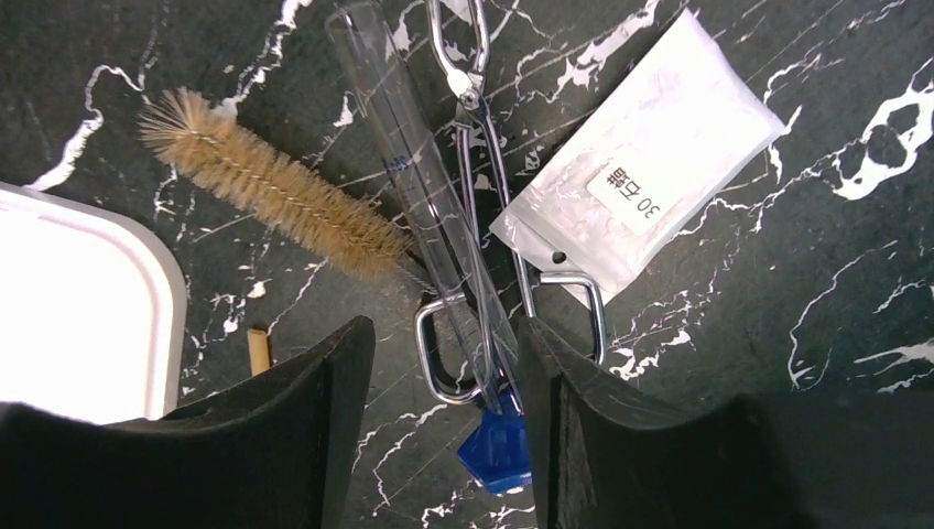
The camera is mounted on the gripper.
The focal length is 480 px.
I'm curious how long the white packet is. (Unit: cm)
~9.1 centimeters
Find the depth of the white lid. (Unit: cm)
~19.7 centimeters
How long would the tan brush at (231, 164) be if I held it up to a ruler? (Unit: cm)
~11.6 centimeters
